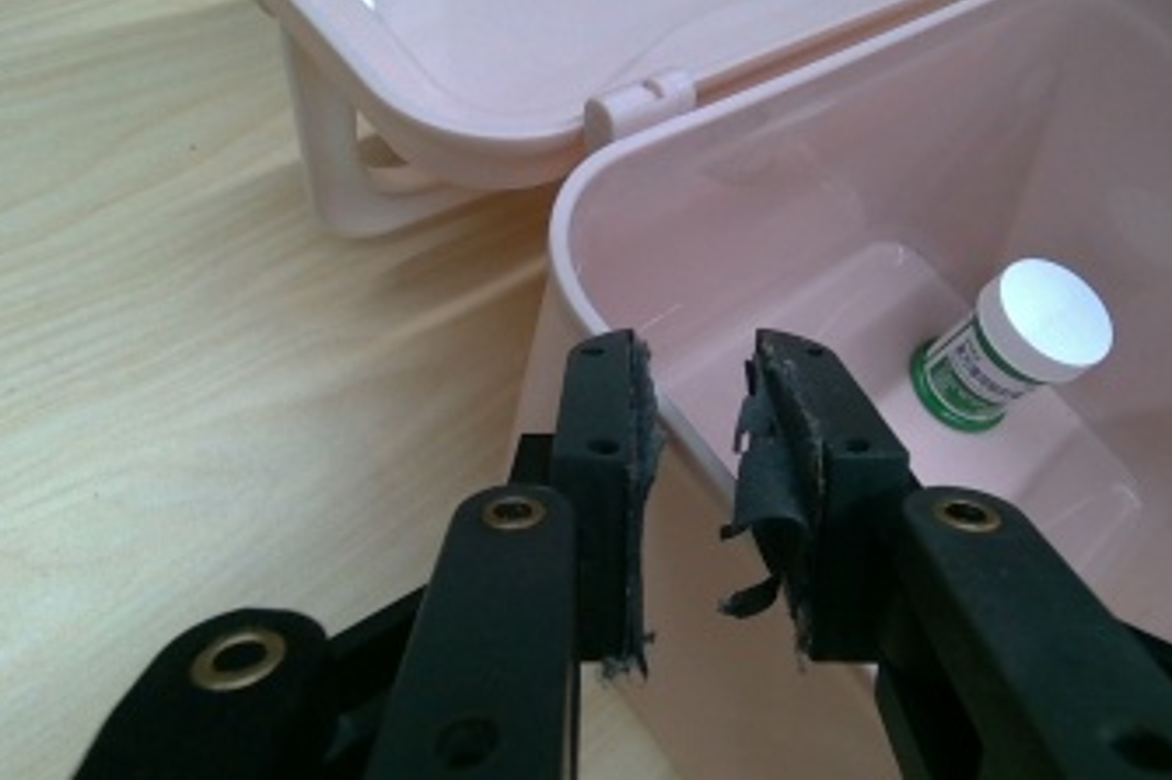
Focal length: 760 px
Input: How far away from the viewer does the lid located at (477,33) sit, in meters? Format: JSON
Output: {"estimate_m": 0.184}
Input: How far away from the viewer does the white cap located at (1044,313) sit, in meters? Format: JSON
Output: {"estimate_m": 0.238}
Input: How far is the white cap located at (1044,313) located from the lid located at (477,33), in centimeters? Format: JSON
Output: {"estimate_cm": 18.7}
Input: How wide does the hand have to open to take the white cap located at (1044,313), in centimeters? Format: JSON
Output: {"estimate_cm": 3.8}
